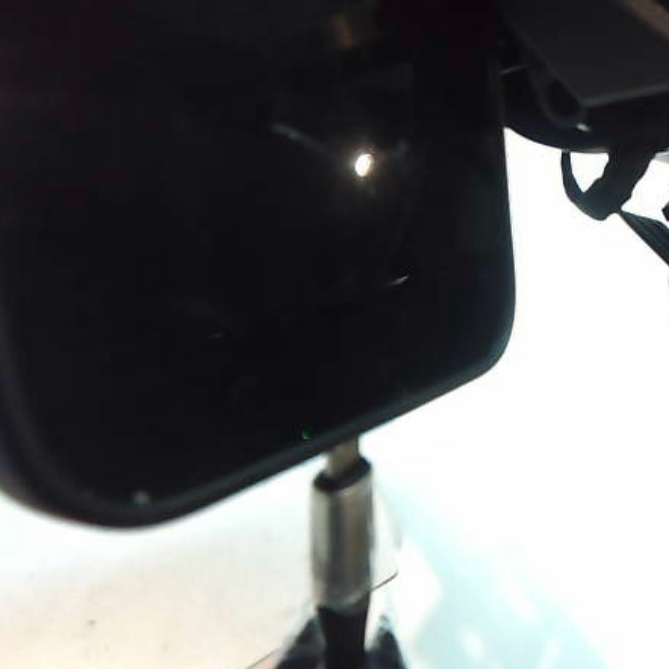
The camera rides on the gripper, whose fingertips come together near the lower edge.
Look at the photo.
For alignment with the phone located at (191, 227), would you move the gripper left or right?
left
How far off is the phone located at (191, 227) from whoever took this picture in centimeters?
6.6
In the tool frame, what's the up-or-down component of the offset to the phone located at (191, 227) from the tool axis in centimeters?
5.9 up
